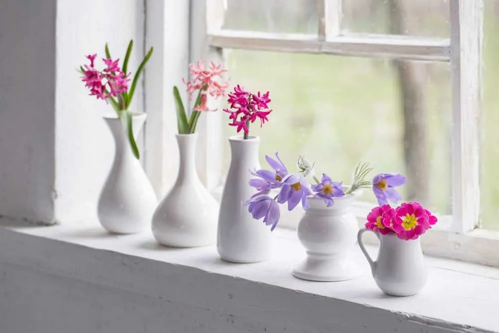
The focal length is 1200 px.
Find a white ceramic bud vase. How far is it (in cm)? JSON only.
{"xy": [234, 211], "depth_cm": 143.9}
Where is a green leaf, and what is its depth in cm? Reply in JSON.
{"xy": [125, 69], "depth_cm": 154.9}
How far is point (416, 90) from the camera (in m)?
1.497
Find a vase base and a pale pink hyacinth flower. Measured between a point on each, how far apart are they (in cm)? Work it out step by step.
Vase base: pixel (327, 270), depth ≈ 139.2 cm
Pale pink hyacinth flower: pixel (205, 82), depth ≈ 149.2 cm
Offset in the image plane ≈ 26.8 cm
Depth offset = 149.2 - 139.2 = 10.0 cm
Total distance = sqrt(offset in the image plane^2 + depth offset^2) = sqrt(26.8^2 + 10.0^2) = 28.6 cm
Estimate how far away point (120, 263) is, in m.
1.502
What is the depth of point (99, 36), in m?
1.622
